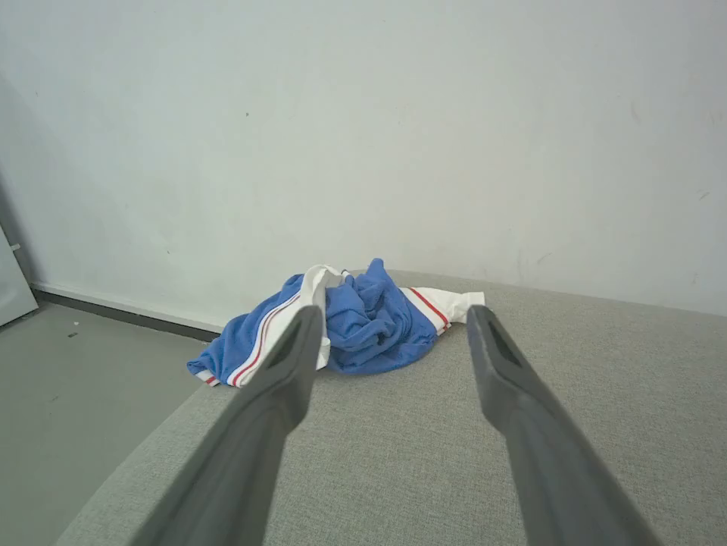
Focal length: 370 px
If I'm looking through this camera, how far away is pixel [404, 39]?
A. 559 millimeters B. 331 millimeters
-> A. 559 millimeters
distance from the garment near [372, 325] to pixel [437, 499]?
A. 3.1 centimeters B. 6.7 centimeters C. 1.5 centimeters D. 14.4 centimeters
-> D. 14.4 centimeters
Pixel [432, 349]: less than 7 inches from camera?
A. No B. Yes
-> A. No
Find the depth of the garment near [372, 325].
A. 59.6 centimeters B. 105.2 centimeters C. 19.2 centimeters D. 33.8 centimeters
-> D. 33.8 centimeters
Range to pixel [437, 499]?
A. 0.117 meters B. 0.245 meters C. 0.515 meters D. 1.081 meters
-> B. 0.245 meters
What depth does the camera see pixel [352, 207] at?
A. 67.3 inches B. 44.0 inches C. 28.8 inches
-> C. 28.8 inches
